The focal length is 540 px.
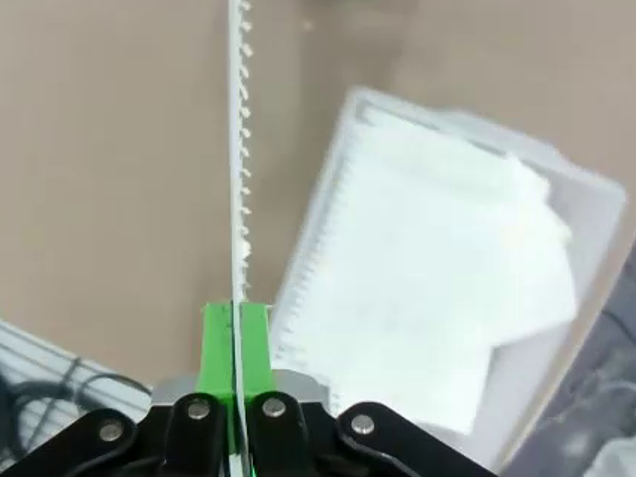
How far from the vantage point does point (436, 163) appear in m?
0.408

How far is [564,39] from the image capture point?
388mm

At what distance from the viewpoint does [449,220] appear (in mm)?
420

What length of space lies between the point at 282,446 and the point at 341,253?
1.127ft

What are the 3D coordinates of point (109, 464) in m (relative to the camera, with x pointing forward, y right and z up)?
(0.091, -0.038, -0.043)

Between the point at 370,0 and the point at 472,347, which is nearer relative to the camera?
the point at 370,0

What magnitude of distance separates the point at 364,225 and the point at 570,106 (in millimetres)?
197

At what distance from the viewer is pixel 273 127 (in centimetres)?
42.4

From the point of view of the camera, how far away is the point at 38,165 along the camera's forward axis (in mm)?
447

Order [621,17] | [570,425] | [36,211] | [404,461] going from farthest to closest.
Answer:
[570,425] → [36,211] → [621,17] → [404,461]

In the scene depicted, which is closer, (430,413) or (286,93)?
(286,93)

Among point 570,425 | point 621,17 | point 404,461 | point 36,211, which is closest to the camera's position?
point 404,461

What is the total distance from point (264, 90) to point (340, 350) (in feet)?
0.741

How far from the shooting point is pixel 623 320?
1.368m

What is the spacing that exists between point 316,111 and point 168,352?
252 millimetres

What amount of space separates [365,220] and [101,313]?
25.7cm

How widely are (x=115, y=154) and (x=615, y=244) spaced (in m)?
0.441

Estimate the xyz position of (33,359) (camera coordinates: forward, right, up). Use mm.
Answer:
(657, -384, -169)

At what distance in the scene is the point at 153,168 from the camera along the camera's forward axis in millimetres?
439

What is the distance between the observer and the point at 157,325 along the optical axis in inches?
18.57

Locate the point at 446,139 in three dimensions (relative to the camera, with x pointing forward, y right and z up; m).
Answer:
(0.402, 0.099, 0.074)

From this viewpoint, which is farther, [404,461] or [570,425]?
[570,425]

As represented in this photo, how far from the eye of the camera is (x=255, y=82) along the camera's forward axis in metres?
0.416
